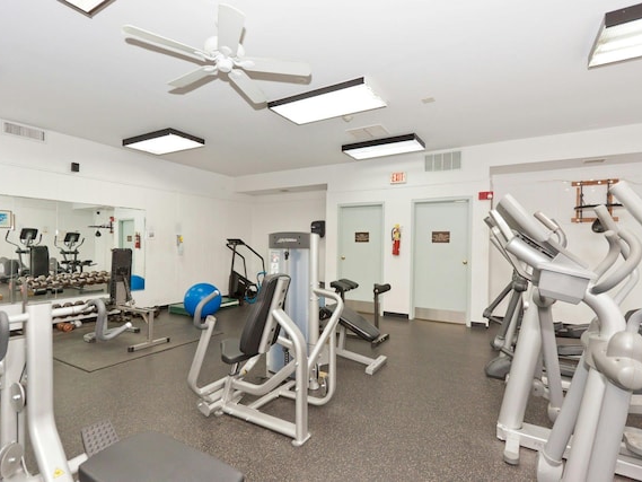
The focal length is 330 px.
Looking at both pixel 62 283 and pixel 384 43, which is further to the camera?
pixel 62 283

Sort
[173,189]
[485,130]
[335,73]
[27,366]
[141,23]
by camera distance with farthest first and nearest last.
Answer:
[173,189] > [485,130] > [335,73] > [141,23] > [27,366]

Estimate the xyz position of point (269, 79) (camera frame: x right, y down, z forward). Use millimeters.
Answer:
(-484, -1512, 3101)

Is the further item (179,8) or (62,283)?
(62,283)

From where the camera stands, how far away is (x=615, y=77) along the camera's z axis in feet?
9.90

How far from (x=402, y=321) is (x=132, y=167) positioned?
5380 mm

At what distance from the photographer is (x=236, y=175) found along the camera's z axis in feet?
25.2

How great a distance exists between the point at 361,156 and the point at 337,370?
3535 mm

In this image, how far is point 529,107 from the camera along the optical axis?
12.2ft

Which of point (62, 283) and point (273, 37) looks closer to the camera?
point (273, 37)

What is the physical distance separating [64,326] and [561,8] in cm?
643

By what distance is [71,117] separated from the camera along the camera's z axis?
4267mm

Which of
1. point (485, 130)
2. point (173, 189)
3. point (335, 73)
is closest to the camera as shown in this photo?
point (335, 73)

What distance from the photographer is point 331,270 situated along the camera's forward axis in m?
6.53

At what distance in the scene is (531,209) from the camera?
5232mm

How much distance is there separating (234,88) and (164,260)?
420 centimetres

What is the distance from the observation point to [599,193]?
485 cm

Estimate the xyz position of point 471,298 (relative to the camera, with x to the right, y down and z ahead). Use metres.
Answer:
(2.42, 0.93, 5.25)

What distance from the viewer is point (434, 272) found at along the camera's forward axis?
18.6 ft

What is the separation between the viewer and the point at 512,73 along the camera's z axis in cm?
298

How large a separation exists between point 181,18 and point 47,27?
3.38ft

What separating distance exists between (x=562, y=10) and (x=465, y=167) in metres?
3.19

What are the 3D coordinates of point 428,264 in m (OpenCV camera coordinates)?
(1.88, 0.42, 5.73)
